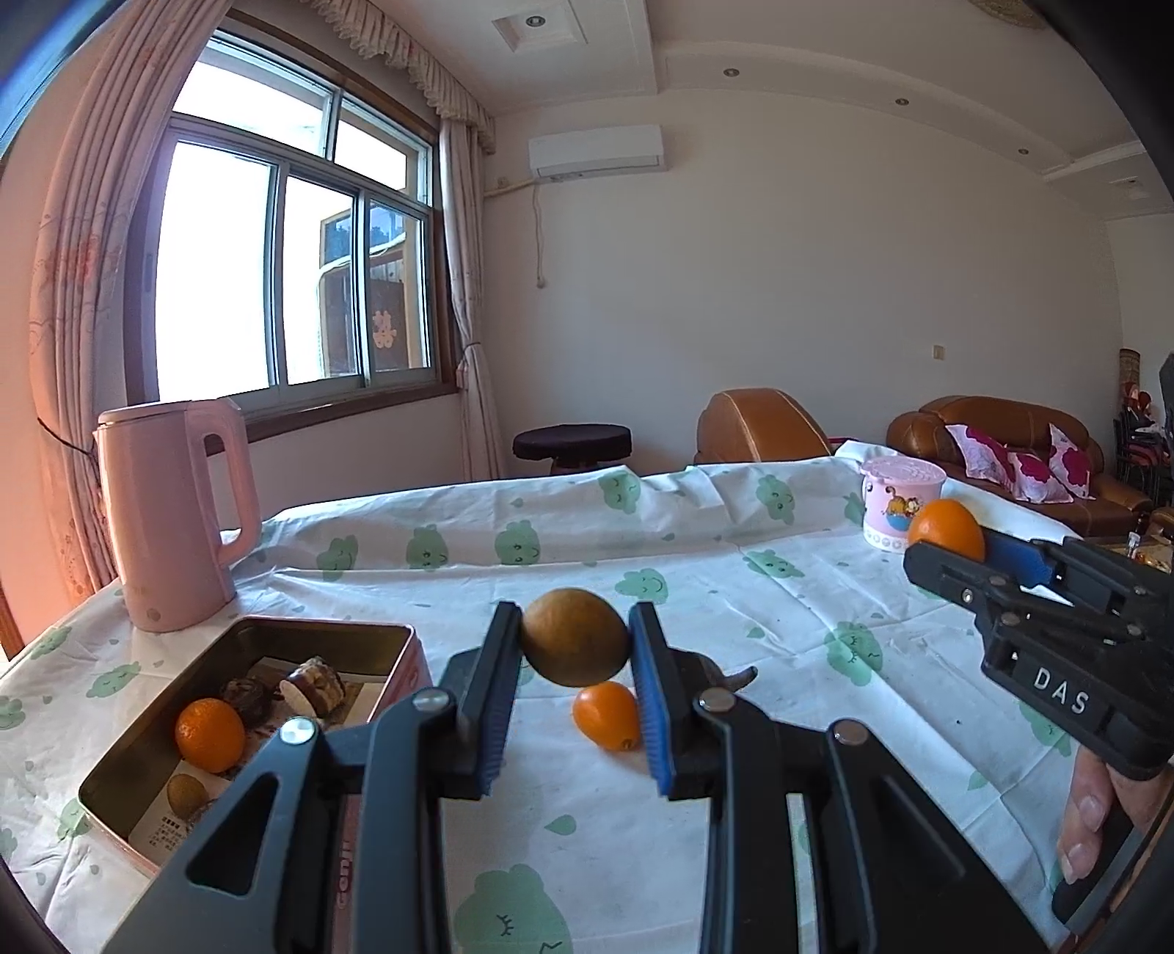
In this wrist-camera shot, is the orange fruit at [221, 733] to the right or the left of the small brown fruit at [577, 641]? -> Left
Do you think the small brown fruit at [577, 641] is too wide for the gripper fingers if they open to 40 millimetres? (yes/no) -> No
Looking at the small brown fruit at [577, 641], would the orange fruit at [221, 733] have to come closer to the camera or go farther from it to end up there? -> Closer
